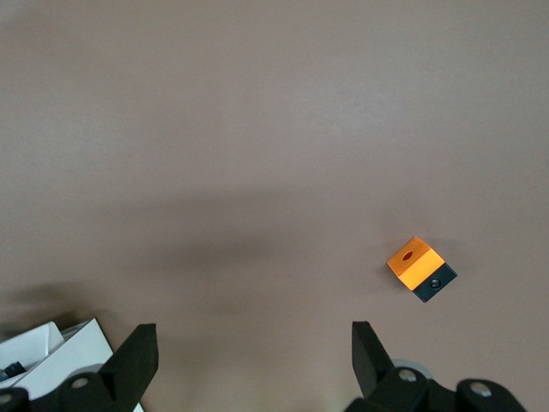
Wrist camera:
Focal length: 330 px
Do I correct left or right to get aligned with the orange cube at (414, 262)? right
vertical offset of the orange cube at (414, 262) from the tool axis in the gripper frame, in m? 0.071 meters down
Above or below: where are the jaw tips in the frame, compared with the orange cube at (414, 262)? below
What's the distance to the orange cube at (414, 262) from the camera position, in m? 0.532 meters
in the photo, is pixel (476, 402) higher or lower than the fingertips lower
